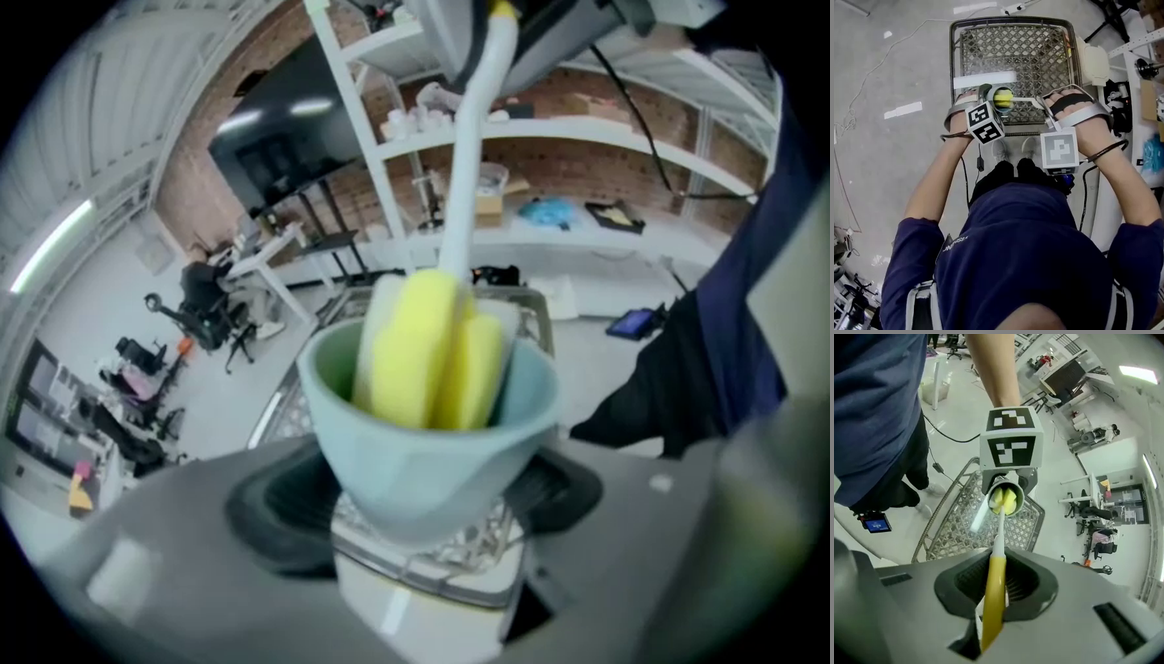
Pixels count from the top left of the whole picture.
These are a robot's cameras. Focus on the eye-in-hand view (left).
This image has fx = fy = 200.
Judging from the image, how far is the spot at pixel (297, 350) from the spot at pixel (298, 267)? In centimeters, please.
106.9 cm.
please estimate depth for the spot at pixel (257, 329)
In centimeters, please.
193.1 cm.
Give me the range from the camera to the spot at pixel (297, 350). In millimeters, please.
1539 mm.
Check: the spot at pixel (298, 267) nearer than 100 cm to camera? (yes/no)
No.
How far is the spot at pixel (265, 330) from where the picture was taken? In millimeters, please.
1665 mm.
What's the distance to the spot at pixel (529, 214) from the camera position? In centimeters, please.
73.1 cm.
